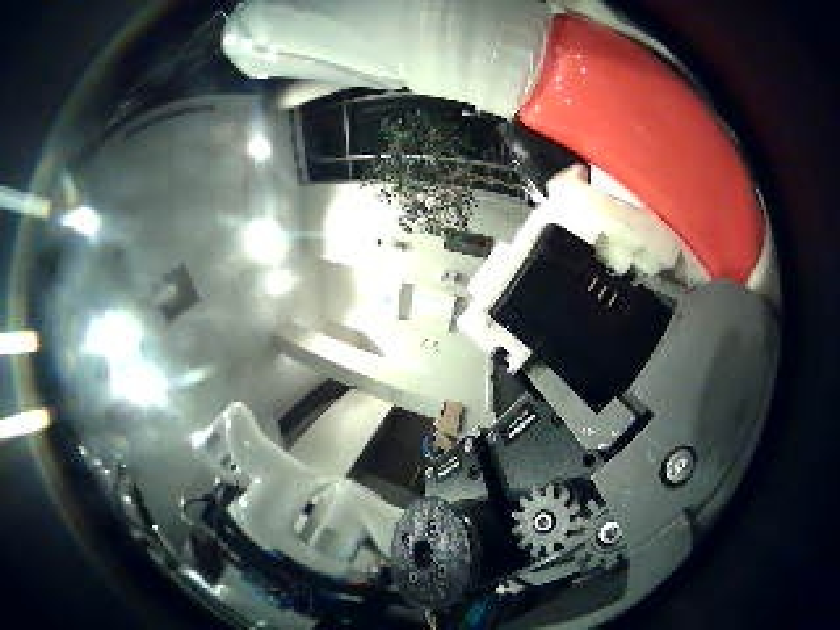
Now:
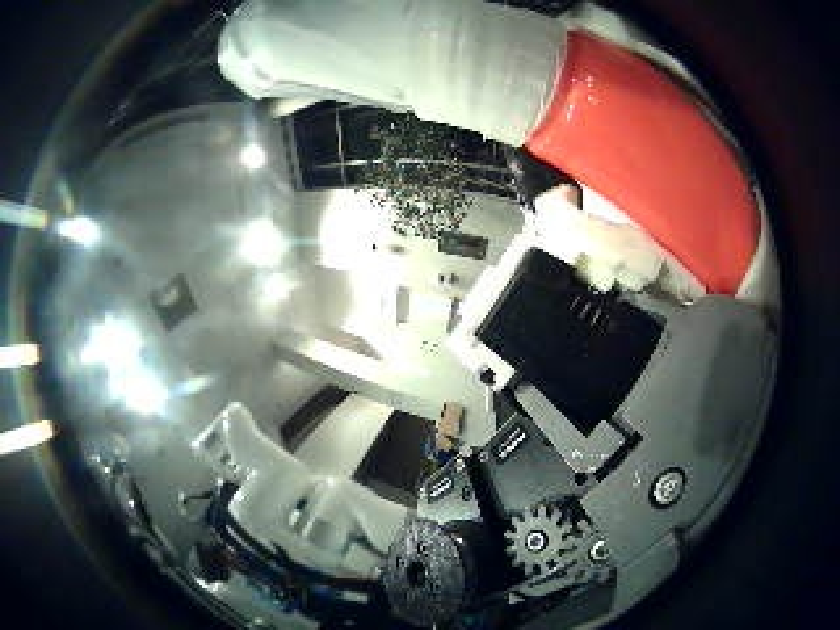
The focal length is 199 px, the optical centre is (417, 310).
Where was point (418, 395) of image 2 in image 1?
[418, 392]
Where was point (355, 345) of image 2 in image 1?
[357, 340]
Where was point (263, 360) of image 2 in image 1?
[264, 354]
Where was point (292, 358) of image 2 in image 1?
[293, 352]
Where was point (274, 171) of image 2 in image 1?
[279, 164]
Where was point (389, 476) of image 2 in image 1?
[388, 473]
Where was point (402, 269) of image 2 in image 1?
[407, 265]
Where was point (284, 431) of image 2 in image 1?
[282, 426]
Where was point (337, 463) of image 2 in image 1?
[334, 460]
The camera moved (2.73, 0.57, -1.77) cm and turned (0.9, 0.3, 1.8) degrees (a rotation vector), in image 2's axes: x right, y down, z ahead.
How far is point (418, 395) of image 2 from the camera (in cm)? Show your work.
In image 1: (418, 392)
Lens distortion: small
With the camera's turn undone = (418, 392) rotated by (-0.9, -0.3, -1.8) degrees = (420, 396)
Shift in x = 420 - 418 = 2 px, too small to triangulate
Estimated depth ≈ 285.2 cm
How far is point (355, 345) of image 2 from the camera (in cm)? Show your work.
In image 1: (357, 340)
Lens distortion: small
With the camera's turn undone = (357, 340) rotated by (-0.9, -0.3, -1.8) degrees = (357, 345)
Shift in x = 357 - 355 = 2 px, too small to triangulate
Estimated depth ≈ 482.9 cm
